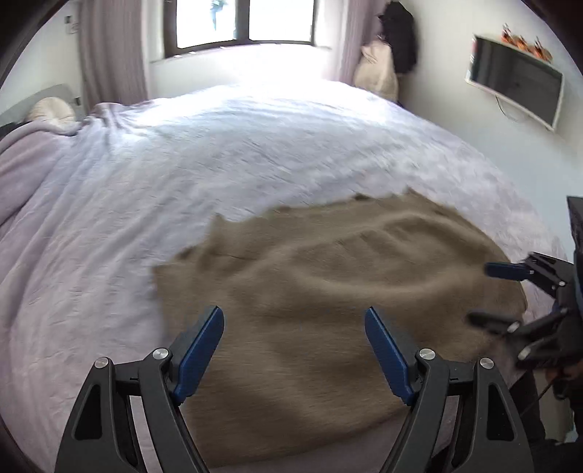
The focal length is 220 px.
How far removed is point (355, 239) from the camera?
27.4cm

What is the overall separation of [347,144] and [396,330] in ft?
1.714

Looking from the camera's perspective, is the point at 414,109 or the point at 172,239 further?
the point at 414,109

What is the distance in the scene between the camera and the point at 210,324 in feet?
0.314

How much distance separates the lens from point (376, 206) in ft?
1.077

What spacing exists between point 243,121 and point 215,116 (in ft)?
0.541

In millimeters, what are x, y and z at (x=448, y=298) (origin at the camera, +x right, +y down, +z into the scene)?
(175, 58, 205)

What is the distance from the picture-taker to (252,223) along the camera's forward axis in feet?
0.968

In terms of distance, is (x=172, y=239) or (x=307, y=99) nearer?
(x=172, y=239)

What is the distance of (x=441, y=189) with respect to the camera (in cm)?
39.7

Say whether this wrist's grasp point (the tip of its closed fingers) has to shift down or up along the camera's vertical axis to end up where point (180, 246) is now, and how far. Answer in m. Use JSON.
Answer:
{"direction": "up", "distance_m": 0.036}

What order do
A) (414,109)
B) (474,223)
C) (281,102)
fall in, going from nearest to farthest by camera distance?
(474,223) < (281,102) < (414,109)

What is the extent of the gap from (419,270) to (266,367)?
0.202 metres

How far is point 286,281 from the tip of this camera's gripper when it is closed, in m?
0.102

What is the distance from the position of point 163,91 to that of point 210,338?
7.046 ft

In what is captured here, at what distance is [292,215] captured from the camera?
0.312 m

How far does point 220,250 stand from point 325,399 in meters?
0.199

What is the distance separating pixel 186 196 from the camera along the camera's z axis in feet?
1.184

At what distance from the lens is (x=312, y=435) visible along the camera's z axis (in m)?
0.138

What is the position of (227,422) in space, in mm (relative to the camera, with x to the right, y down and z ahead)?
(-57, 150, 142)

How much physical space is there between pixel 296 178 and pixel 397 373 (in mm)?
380

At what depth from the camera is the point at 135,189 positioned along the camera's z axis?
1.268 feet

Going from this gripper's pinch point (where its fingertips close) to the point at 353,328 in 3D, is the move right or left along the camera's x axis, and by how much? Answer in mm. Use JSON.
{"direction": "right", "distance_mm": 57}

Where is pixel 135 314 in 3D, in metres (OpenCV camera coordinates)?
(-0.181, 0.077, 0.202)

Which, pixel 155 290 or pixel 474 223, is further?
pixel 474 223

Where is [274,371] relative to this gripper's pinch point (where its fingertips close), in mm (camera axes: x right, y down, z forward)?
(-16, 71, 39)

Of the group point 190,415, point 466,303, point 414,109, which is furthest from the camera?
point 414,109
